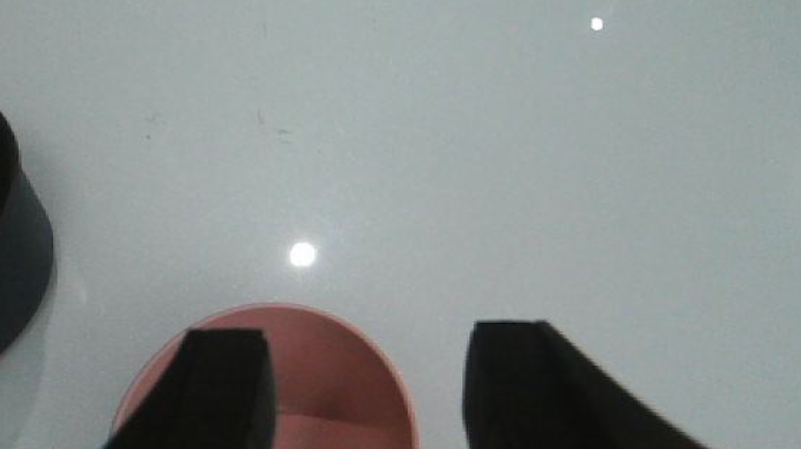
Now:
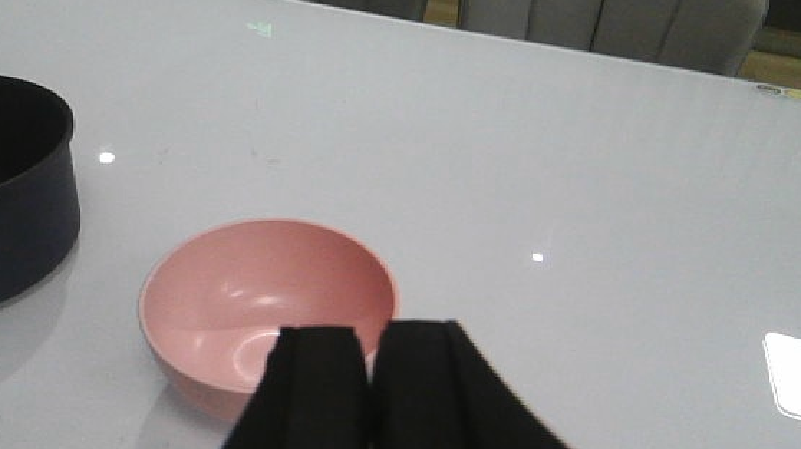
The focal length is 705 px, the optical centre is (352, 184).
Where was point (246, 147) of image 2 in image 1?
[248, 103]
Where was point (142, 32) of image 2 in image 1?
out of view
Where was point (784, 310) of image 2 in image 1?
out of view
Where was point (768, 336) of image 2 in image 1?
out of view
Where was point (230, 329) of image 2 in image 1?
hidden
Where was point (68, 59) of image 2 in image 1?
out of view
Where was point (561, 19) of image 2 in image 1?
out of view
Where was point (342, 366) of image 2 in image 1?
on the gripper
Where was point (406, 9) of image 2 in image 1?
out of view
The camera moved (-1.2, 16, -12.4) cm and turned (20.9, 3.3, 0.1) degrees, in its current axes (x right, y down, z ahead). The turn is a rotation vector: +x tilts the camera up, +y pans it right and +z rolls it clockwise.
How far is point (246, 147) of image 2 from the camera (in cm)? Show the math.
Same point in image 1: (248, 103)
Lens distortion: small
Corrected for the turn = (248, 103) rotated by (-20.9, -3.3, -0.1) degrees = (203, 365)
Parallax in y = 365 - 147 = 218 px
Pixels from centre = 365 - 184 = 181 px
Depth = (focal length * move down - pixels from centre * move ahead) / parallax = (705 * 16 - 181 * (-12.4)) / 218 = (11280 - (-2244.4)) / 218 = 13524.4 / 218 = 62.0 cm
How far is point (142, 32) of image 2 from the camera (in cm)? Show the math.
Same point in image 1: out of view, so can't triangulate
Depth by eye ≈ 81.6 cm
